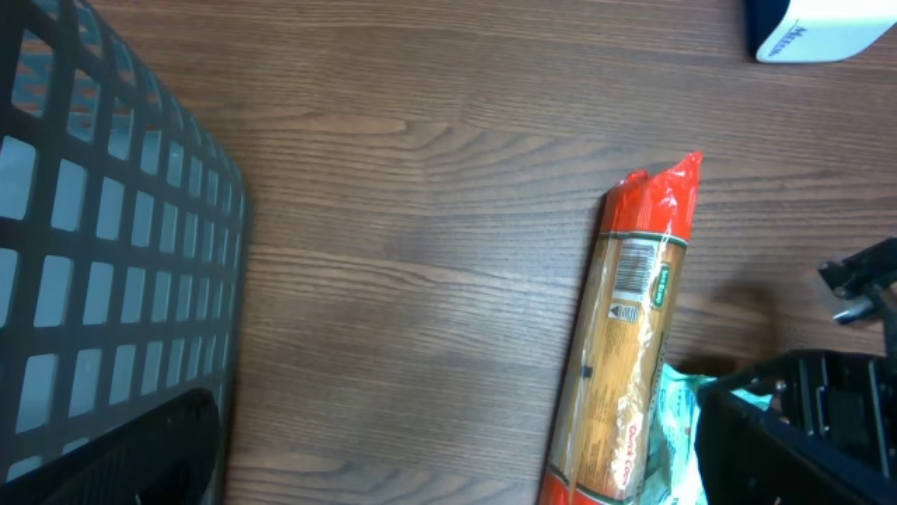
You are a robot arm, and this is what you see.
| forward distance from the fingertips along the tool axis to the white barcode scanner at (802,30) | 32 centimeters. |
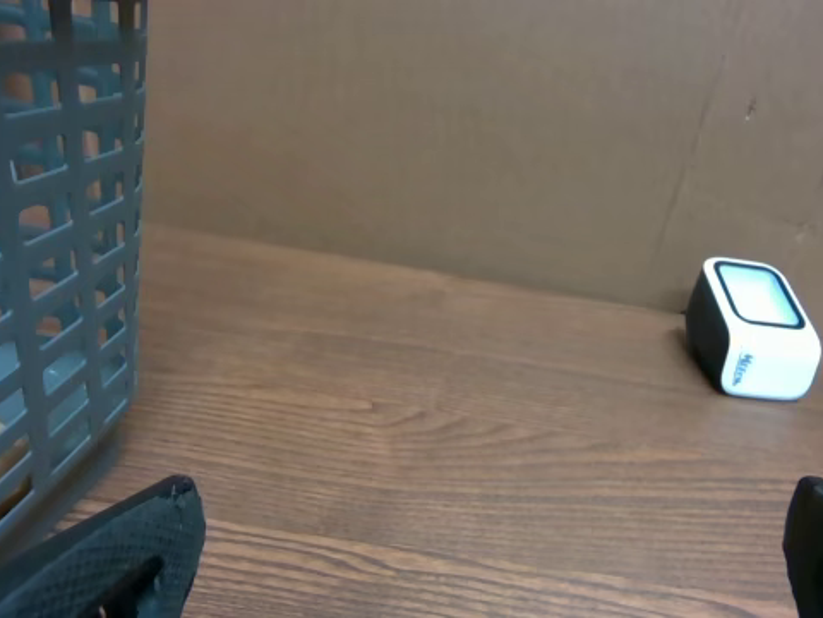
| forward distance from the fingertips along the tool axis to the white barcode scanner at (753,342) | 35 centimeters. |
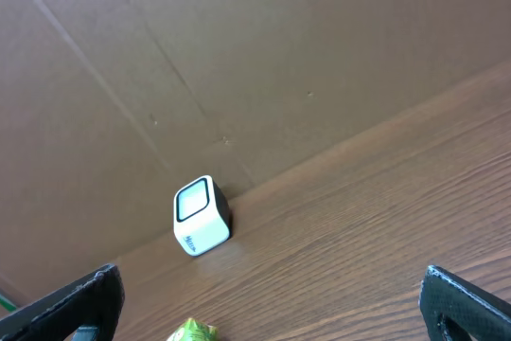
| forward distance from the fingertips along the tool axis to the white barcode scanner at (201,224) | 37 centimeters. |
